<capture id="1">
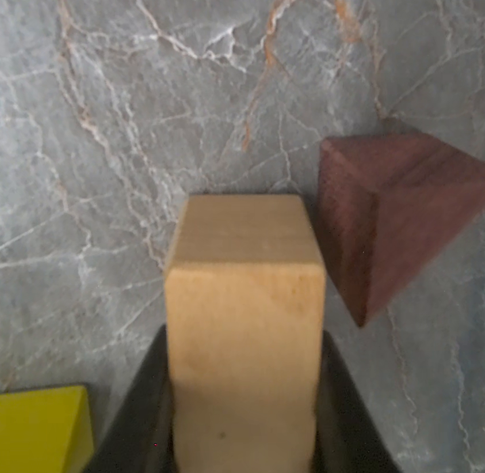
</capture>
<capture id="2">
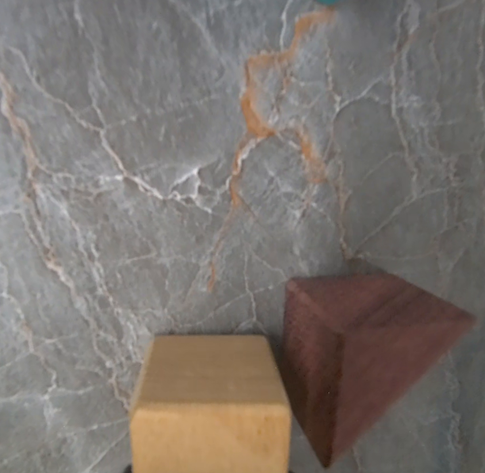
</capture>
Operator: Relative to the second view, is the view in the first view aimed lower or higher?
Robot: Lower.
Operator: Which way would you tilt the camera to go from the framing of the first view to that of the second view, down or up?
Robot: Up.
